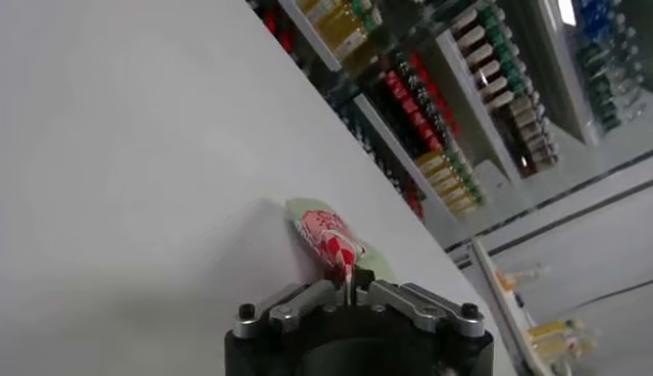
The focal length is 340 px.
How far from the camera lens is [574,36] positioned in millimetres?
1260

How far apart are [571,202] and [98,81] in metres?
2.997

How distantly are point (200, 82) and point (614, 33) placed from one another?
1614 mm

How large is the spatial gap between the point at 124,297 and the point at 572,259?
3.409 meters

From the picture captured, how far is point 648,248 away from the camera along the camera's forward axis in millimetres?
2678

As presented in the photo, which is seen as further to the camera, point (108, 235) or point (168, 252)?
point (168, 252)

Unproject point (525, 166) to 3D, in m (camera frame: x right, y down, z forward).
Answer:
(0.934, -0.129, 1.567)

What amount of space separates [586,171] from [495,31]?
763 millimetres

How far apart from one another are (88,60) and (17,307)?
5.52 inches

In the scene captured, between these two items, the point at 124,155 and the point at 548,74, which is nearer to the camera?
the point at 124,155

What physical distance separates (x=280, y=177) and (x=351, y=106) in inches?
52.20

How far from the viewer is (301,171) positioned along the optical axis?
0.353m

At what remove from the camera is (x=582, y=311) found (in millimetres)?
3093

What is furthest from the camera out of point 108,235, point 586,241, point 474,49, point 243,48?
point 586,241

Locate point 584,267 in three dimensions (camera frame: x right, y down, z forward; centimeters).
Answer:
(216.8, 61.8, 280.7)

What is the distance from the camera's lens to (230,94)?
30.6cm

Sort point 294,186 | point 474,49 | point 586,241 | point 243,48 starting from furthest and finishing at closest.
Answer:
point 586,241 > point 474,49 > point 243,48 > point 294,186

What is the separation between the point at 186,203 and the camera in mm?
202

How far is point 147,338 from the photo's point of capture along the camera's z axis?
0.146m

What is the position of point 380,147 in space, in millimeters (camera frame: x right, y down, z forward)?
(264, -226, 1667)

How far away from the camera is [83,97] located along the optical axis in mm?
177

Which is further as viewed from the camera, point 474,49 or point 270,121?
point 474,49

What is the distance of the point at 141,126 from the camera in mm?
201
